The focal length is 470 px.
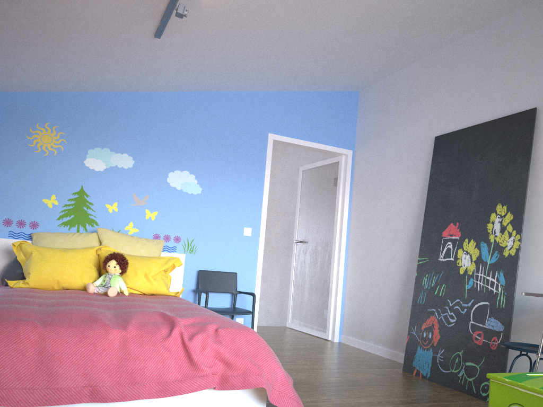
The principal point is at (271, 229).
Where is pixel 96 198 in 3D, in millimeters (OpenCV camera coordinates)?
(-1547, -269, 4158)

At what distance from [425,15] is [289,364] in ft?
9.26

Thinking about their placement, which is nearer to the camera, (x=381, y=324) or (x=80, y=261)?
(x=80, y=261)

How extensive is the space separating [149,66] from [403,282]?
9.45 feet

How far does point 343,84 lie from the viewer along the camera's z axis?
4.98 metres

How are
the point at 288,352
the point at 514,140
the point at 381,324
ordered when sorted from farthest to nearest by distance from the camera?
the point at 381,324 → the point at 288,352 → the point at 514,140

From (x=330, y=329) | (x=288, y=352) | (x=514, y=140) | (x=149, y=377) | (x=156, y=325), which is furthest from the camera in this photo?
(x=330, y=329)

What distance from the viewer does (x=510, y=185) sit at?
10.8 feet

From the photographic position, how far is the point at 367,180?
5.02m

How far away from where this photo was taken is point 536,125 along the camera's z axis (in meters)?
3.24

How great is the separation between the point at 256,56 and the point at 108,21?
128 centimetres

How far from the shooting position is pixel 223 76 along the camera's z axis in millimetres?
4207

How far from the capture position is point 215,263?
458 cm

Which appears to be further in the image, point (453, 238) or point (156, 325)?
point (453, 238)

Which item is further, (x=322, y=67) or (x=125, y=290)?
(x=322, y=67)

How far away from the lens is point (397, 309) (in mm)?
4347

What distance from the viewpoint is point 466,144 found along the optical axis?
3744mm

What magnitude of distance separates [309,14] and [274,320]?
4.53m

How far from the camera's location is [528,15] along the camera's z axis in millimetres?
3397

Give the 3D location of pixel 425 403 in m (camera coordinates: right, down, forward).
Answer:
(0.96, 1.09, 2.94)

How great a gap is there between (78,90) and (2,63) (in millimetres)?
828

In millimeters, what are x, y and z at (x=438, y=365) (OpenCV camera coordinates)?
(1258, 1027, 3541)

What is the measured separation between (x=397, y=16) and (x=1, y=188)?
3369mm
